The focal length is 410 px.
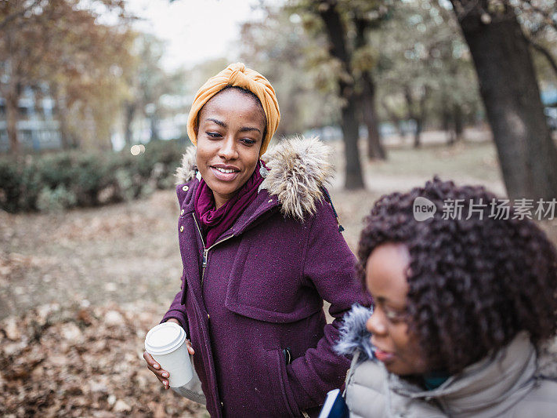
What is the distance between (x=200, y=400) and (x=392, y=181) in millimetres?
13704

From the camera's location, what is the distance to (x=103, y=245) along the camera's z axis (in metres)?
7.87

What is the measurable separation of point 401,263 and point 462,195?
232 millimetres

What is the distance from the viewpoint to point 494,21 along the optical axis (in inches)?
247

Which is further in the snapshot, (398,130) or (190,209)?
(398,130)

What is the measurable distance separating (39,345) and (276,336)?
314 centimetres

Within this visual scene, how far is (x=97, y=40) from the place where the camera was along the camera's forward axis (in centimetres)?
1299

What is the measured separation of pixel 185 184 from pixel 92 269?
17.3 ft

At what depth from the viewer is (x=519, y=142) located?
6760 millimetres

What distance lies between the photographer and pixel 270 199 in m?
1.61

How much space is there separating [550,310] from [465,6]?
6.39m

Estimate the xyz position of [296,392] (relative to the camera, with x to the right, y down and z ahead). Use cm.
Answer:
(7, 71, 161)

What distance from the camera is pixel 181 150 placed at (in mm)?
13227

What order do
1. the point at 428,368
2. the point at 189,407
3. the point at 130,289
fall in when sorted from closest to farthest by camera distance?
the point at 428,368 → the point at 189,407 → the point at 130,289

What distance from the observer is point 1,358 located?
3.53 m

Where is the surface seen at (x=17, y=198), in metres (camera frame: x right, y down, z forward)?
(-6.92, -0.27, 10.87)

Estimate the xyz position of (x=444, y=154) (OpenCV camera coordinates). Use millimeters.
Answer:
(8993, -2973, 22521)

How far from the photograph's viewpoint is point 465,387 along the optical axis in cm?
98

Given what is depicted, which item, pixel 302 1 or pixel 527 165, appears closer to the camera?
pixel 527 165

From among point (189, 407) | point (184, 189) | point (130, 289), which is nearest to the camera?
point (184, 189)

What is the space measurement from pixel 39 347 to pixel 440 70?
24170mm

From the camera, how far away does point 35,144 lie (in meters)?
40.1

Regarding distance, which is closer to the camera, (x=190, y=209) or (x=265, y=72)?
(x=190, y=209)
